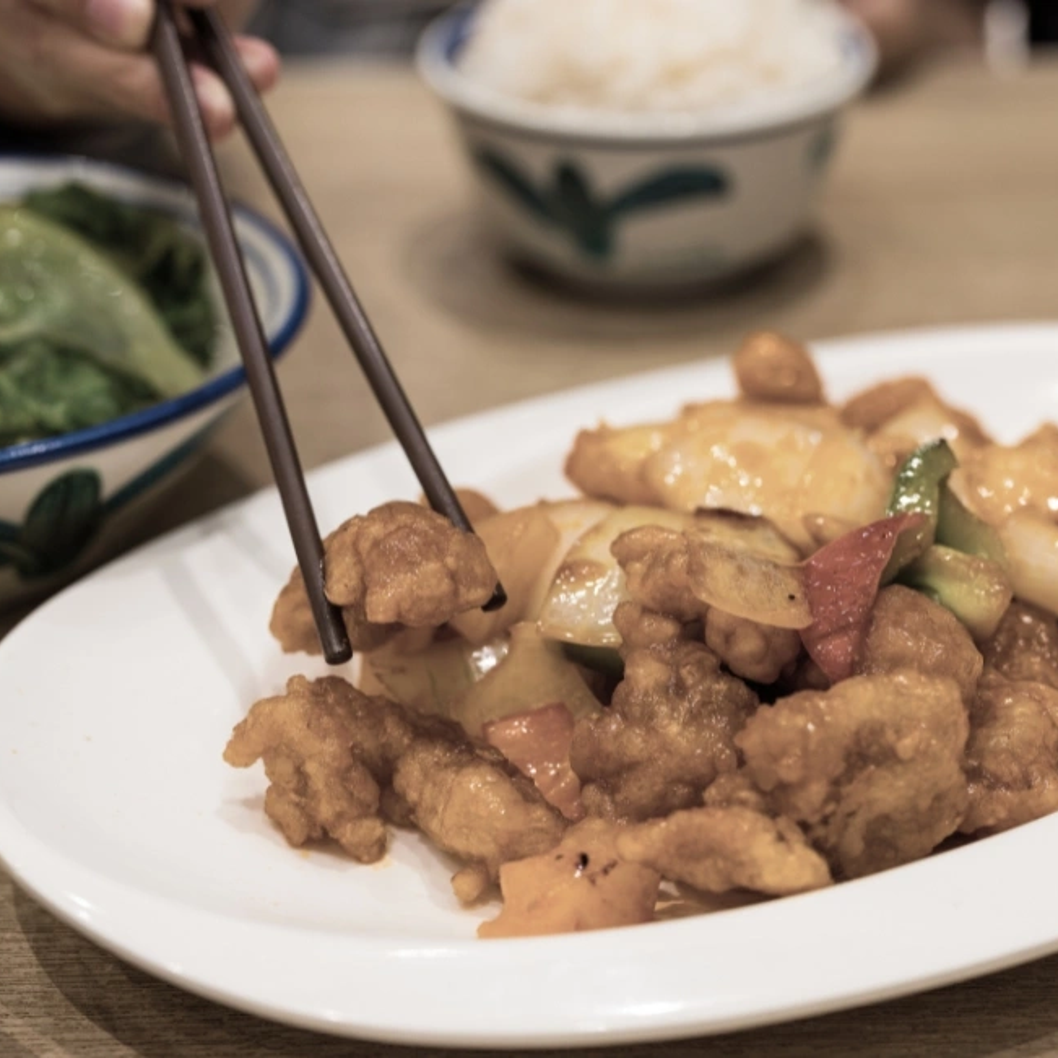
> What distance separates the red bell pepper piece near (852, 587) from the camera, in centimetres?
around 41.8 cm
> Could you estimate how far point (1057, 772) is from the camera, in centimetres?
around 41.5 cm
> Depth of the wooden chopstick near (249, 333) from the viewer, in centimetres?
around 45.3 cm
> Less than 100 cm from the camera: is that where point (485, 455) is? Write 1 for yes and 0 for no.
1
> What's the camera depth reading for point (537, 481), in centimetres?
around 51.6 cm
> What is the depth value of point (112, 327), in centimetres?
around 55.3 cm
> how far the wooden chopstick near (249, 333) from the red bell pepper piece near (852, 587)
Report lengths in centimetres.
around 13.8 cm
